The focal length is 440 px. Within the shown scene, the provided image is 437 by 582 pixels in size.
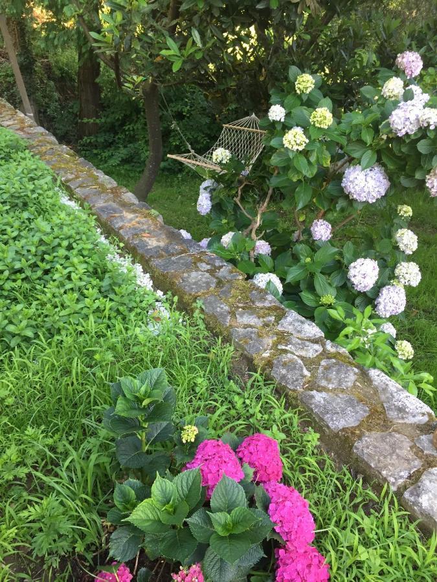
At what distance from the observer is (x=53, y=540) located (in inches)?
48.2

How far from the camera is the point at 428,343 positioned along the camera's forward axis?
3201 mm

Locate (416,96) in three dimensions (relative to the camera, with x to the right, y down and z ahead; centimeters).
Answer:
(95, -94, 210)

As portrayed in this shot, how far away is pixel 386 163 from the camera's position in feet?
7.38

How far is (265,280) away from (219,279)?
0.90 feet

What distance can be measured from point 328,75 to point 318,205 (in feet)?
5.85

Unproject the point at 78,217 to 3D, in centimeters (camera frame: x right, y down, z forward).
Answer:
(-88, -46, 275)

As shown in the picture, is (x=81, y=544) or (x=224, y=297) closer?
(x=81, y=544)

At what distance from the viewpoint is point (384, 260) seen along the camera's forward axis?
104 inches

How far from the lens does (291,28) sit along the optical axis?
326cm

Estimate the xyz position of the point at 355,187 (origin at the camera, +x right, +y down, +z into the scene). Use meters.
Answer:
(0.72, -0.55, 2.32)

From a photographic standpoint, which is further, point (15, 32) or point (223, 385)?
point (15, 32)

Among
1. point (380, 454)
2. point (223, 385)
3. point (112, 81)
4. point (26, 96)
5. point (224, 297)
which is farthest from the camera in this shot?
point (112, 81)

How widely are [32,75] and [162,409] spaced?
7.72 m

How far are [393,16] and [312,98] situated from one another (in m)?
4.63

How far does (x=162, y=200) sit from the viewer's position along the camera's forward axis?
5.98 meters

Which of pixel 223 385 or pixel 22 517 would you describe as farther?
pixel 223 385

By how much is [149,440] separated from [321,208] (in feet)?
5.76

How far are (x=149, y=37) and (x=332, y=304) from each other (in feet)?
7.29

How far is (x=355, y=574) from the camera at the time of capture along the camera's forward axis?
3.80ft

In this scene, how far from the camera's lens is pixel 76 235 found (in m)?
2.46

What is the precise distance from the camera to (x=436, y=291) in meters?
3.74

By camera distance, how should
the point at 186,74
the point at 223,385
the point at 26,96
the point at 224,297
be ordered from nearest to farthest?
the point at 223,385 < the point at 224,297 < the point at 186,74 < the point at 26,96
